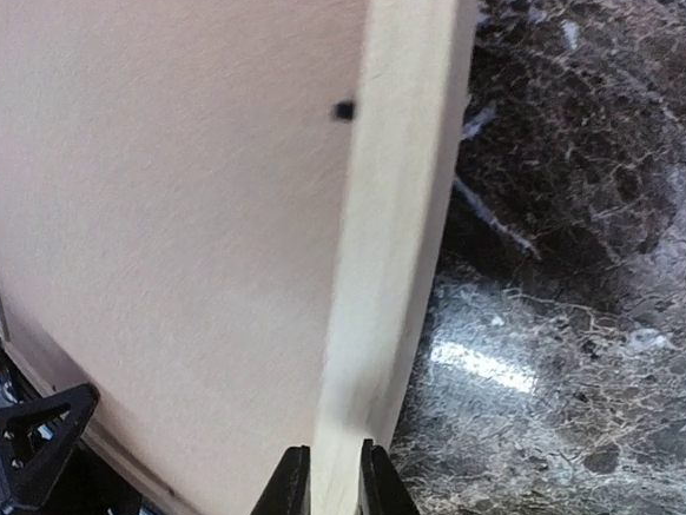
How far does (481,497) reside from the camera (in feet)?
0.501

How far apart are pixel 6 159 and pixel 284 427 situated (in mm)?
290

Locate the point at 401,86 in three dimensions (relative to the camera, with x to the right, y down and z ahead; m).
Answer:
(0.016, -0.045, 0.099)

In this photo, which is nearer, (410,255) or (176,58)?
(410,255)

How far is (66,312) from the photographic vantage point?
0.773 feet

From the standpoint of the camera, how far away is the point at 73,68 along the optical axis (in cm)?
17.2

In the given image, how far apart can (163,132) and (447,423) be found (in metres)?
0.168

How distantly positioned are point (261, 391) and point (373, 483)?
0.343ft

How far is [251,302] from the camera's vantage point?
0.157 metres

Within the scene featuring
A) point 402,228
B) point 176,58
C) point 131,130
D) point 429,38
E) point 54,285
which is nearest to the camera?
point 429,38

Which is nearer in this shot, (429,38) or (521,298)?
(429,38)

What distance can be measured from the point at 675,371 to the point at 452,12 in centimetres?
13.8

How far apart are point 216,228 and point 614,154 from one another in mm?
144

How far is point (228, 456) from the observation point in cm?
19.1

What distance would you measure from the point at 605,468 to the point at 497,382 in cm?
6.5

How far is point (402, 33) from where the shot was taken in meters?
0.095

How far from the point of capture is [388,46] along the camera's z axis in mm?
98

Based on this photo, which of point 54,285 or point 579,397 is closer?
point 579,397

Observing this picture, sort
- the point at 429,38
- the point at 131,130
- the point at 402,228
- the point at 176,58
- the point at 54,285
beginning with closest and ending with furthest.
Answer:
the point at 429,38 → the point at 402,228 → the point at 176,58 → the point at 131,130 → the point at 54,285

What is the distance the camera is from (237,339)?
166 millimetres

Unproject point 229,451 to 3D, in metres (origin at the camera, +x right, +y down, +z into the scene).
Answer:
(-0.059, 0.102, 0.190)

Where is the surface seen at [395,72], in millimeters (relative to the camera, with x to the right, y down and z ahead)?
(14, -49, 99)

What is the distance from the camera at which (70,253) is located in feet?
0.702
